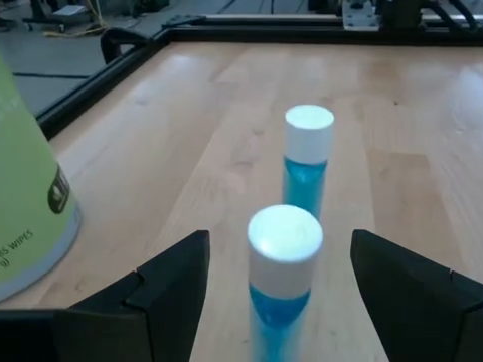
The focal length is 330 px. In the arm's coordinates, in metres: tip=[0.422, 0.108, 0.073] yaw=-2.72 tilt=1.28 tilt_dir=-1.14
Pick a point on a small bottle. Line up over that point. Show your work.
Small bottle: at (285, 230)
Going straight down, the gripper lands at: (279, 240)
Gap right in the image ≈ 0.001 m
Gap up in the image ≈ -0.007 m (as if seen from straight overhead; perspective puts the point's pixel above the landing spot)
Image right, in the arm's axes = (cos(yaw), sin(yaw)) = (cos(-2.72), sin(-2.72)) = (-0.912, -0.409)
Image up, in the arm's axes = (-sin(yaw), cos(yaw)) = (0.409, -0.912)
Move = gap right × image right + gap up × image up = 0.001 × (-0.912, -0.409) + (-0.007) × (0.409, -0.912) = (-0.004, 0.006) m
New position = tip + move = (0.422, 0.108) + (-0.004, 0.006) = (0.418, 0.114) m
Length of the move = √((-0.004)² + 0.006²) = 0.007 m
Already lined up (within 0.02 m)? 0.007 < 0.02, so yes
